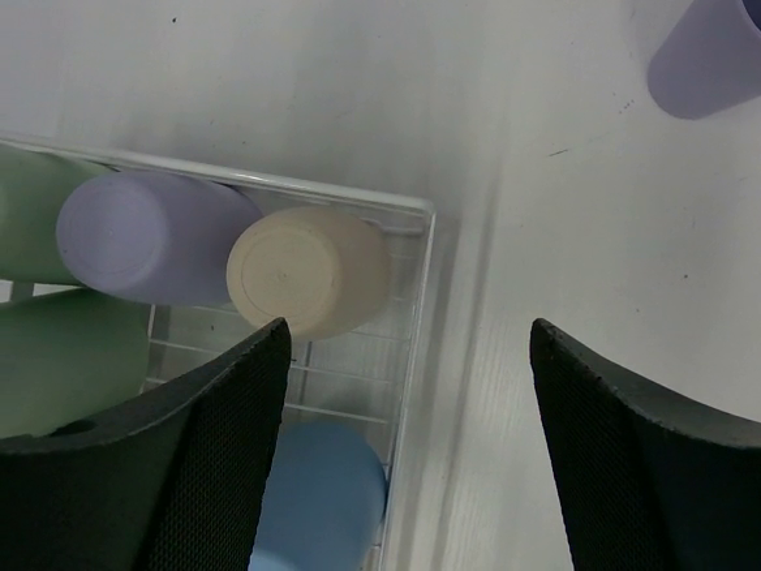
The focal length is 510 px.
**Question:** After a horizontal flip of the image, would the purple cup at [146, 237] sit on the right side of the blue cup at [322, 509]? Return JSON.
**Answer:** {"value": "yes"}

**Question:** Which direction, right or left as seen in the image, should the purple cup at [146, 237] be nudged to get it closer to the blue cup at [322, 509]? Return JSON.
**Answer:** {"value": "right"}

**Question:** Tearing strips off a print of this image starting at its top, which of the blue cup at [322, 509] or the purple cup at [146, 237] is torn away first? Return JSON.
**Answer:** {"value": "the purple cup"}

